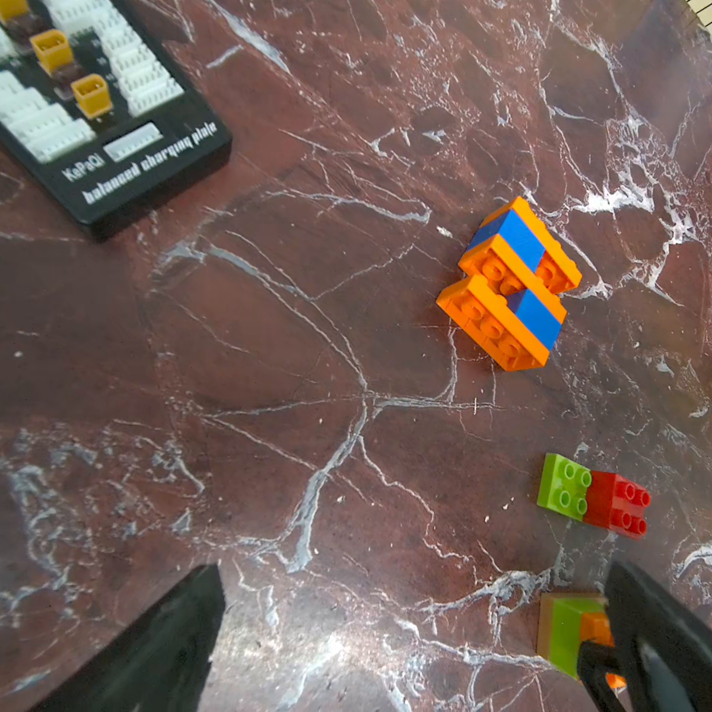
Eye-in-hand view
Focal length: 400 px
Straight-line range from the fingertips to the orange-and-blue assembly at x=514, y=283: 17.4 centimeters.
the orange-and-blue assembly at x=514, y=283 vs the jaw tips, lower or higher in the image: Higher.
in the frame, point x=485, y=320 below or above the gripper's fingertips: Above.
